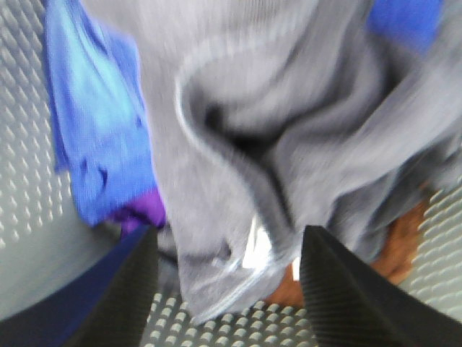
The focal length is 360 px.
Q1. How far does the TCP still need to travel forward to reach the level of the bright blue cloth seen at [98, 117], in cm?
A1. 12.4 cm

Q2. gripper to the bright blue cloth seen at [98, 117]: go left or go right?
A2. left

